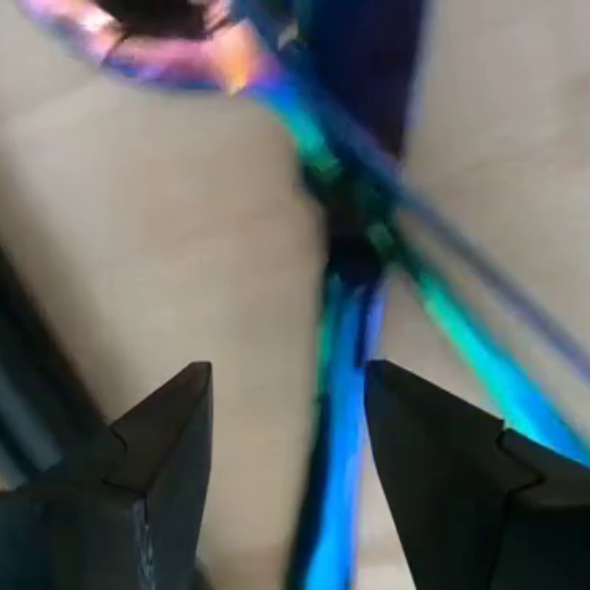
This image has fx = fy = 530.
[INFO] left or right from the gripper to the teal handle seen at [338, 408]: right
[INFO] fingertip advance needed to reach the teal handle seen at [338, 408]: 0.014 meters
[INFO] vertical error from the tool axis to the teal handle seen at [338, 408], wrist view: 0.013 meters down
